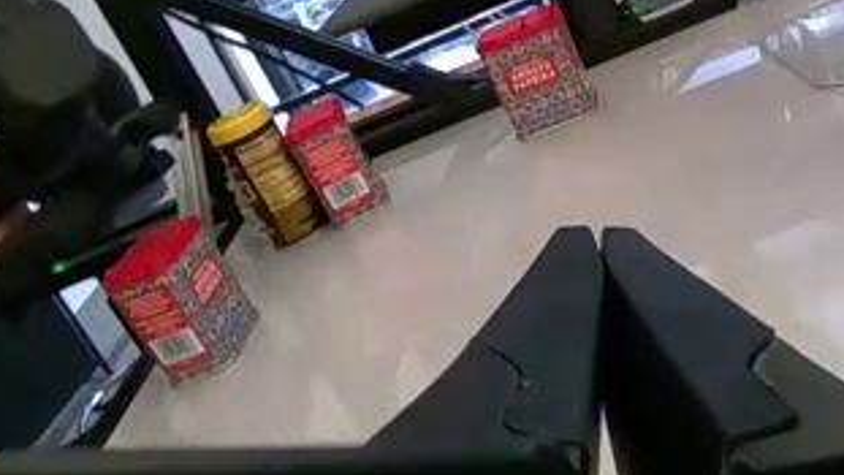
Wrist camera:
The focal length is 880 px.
the red box at (188, 313) length estimate - 3.7 inches
the red box at (188, 313) observed depth - 20.7 inches
